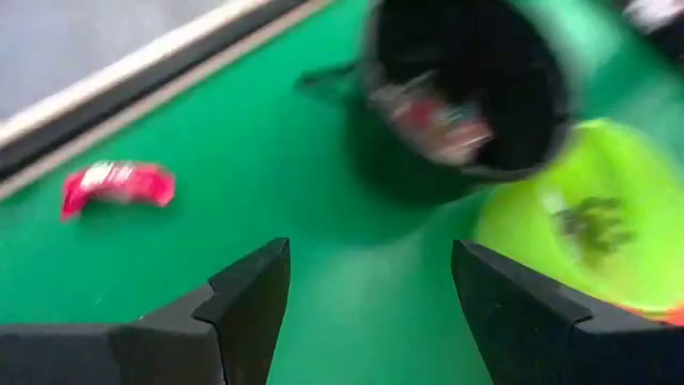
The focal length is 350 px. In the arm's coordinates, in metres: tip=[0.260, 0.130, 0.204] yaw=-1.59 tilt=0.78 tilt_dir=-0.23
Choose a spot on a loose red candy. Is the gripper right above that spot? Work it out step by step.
Loose red candy: pixel (115, 185)
Where the gripper would land: (308, 312)
Offset right in the image ≈ -0.162 m
Offset up in the image ≈ 0.092 m
Image right, in the arm's axes = (cos(yaw), sin(yaw)) = (cos(-1.59), sin(-1.59)) = (-0.019, -1.000)
Image up, in the arm's axes = (-sin(yaw), cos(yaw)) = (1.000, -0.019)
Move = offset right × image right + offset up × image up = -0.162 × (-0.019, -1.000) + 0.092 × (1.000, -0.019) = (0.095, 0.160) m
New position = tip + move = (0.260, 0.130) + (0.095, 0.160) = (0.355, 0.290) m
Distance to move = √(0.095² + 0.160²) = 0.186 m
Lined up (within 0.02 m)? 0.186 ≥ 0.02, so no
